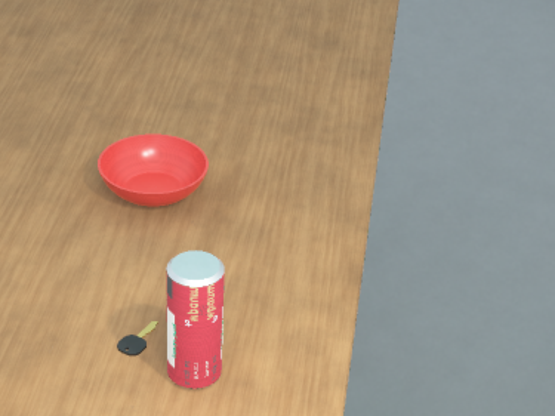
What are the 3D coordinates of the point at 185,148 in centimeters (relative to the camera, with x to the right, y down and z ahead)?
(-10.9, -7.0, 152.3)

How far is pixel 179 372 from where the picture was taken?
1213 mm

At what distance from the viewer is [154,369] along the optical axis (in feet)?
4.094

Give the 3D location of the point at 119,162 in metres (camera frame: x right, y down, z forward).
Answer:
(-0.187, -0.054, 1.513)

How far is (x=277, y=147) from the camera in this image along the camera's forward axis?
1595mm

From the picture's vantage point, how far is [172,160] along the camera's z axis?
152.9cm

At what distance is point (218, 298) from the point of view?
1172 mm

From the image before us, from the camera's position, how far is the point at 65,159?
1.549 meters

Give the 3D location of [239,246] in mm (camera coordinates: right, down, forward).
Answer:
(-43, 43, 1421)

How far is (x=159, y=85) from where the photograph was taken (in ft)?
5.601

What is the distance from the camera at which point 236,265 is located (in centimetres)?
139.2

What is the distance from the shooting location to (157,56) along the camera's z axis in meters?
1.771
